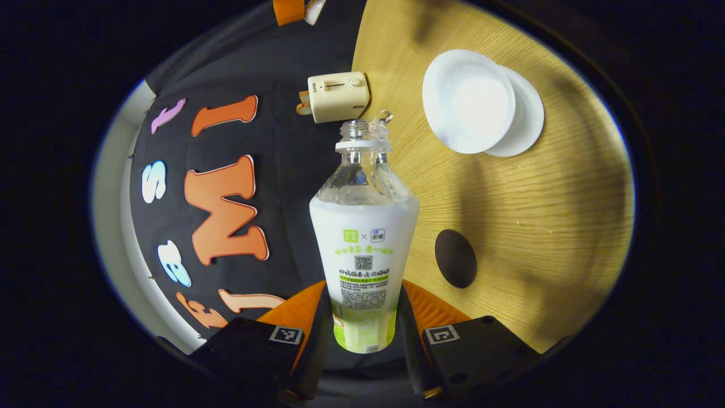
Of the point at <315, 290> and the point at <341, 237>, nearest the camera position is the point at <341, 237>.
The point at <341, 237> lies at a distance from the point at <217, 254> of about 57.0 centimeters.
The estimated depth of the bottle at <362, 238> from the camera is 7.8 centimeters.
In this photo, of the point at <278, 313> and the point at <244, 110>, the one closer to the camera is the point at <278, 313>.
From the point at <242, 241> to the bottle at <362, 238> it is 51.0 centimeters.
The distance from the point at <244, 110> to the point at <275, 220> is 40.4 centimeters.
The point at <275, 220> lies at roughly 47.9 centimeters from the camera.
